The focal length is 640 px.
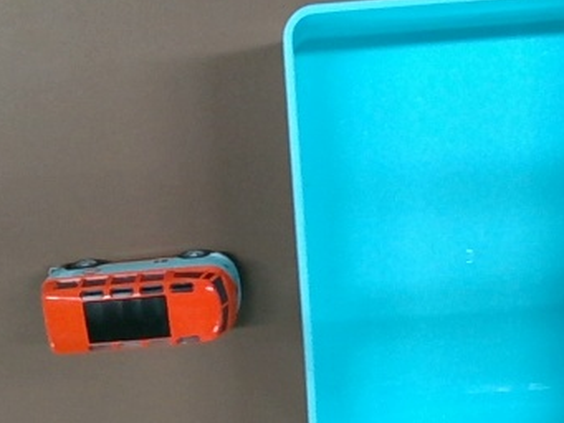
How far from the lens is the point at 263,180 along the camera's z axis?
1.394 ft

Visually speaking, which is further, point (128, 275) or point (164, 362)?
point (164, 362)

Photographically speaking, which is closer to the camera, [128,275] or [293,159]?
[293,159]

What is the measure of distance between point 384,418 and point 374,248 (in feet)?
0.431

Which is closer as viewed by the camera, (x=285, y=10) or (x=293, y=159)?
(x=293, y=159)

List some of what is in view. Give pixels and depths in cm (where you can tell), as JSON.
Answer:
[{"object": "bus", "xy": [141, 309], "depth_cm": 38.2}, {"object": "box", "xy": [308, 260]}]

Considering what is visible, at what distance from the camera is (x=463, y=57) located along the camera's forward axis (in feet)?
1.353

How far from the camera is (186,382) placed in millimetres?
454

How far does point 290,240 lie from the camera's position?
434mm

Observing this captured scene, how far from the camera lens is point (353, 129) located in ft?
1.377

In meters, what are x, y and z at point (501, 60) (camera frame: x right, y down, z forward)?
(0.138, -0.095, 0.413)

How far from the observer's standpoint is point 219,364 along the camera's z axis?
452 mm

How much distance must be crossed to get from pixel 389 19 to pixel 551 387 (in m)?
0.292

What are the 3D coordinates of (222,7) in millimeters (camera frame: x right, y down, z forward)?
(-37, -126, 399)

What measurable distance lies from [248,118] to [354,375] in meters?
0.198

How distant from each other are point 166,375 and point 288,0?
0.268 meters

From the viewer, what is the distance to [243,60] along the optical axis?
40.7 centimetres

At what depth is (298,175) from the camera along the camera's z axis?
0.336 meters
